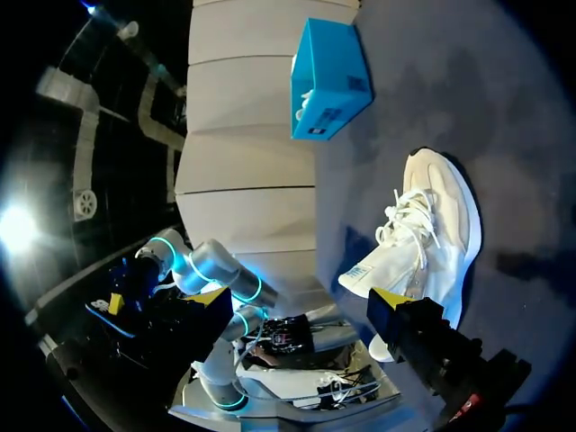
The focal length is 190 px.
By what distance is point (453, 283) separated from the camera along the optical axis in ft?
0.504

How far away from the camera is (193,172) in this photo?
1537 mm

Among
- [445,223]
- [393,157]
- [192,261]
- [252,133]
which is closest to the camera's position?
[445,223]

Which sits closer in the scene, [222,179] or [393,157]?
[393,157]

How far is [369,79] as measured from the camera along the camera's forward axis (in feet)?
1.115

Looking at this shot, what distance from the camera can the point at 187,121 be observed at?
1566mm

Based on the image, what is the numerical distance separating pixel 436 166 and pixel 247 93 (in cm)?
197.5

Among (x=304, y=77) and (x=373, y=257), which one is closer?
(x=373, y=257)

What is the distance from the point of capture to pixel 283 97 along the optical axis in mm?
1640

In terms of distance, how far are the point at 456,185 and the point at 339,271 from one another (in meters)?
0.552

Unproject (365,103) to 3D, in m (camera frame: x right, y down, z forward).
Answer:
(0.156, -0.281, 0.370)

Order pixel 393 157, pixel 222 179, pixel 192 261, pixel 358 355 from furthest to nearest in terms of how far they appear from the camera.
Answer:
pixel 358 355 > pixel 222 179 > pixel 192 261 > pixel 393 157

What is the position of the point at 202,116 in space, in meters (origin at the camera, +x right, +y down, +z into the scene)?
(-1.023, -1.104, 1.578)

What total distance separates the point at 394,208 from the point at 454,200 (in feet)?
0.249

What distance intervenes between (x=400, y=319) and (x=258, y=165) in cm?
173.1

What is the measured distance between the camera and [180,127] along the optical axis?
16.815ft

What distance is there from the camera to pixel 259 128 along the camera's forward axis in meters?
1.745

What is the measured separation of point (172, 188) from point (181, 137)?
1.886 meters

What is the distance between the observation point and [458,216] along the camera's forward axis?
0.502 feet

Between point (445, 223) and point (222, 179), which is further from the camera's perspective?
point (222, 179)

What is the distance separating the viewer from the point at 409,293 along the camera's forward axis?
0.510 feet

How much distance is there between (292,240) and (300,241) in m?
0.082

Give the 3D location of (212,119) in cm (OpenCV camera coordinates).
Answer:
(-91.5, -107.1, 162.2)
